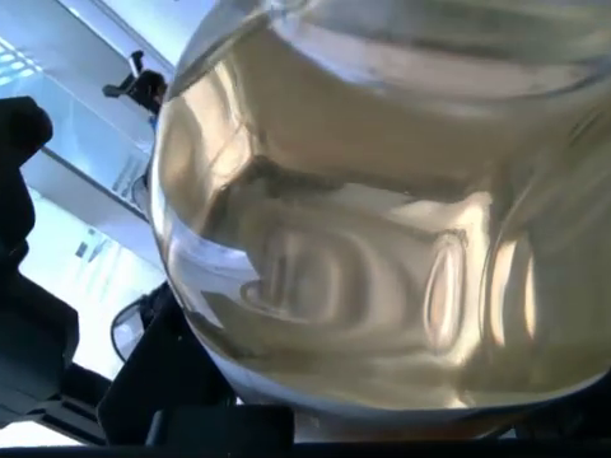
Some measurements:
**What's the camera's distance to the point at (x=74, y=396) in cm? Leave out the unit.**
28.7

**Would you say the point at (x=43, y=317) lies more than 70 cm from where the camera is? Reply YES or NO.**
NO

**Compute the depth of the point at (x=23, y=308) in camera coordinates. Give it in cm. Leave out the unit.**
26.1

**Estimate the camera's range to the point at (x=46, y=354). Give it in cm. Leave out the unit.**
27.0

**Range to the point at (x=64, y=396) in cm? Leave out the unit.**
28.4

